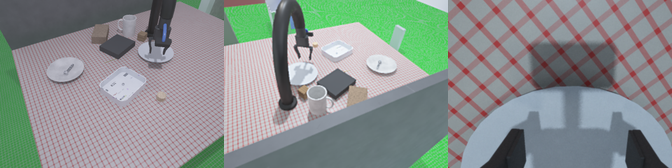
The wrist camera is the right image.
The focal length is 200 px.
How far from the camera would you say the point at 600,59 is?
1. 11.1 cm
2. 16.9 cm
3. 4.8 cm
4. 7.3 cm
2.
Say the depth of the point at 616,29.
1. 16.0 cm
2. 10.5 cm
1.
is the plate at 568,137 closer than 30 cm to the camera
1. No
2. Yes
2.
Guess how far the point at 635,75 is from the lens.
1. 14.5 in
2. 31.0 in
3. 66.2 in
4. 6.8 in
4.
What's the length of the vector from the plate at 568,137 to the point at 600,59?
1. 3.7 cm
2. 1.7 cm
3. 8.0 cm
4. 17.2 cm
3.
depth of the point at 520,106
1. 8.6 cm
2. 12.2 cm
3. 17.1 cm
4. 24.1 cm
3.
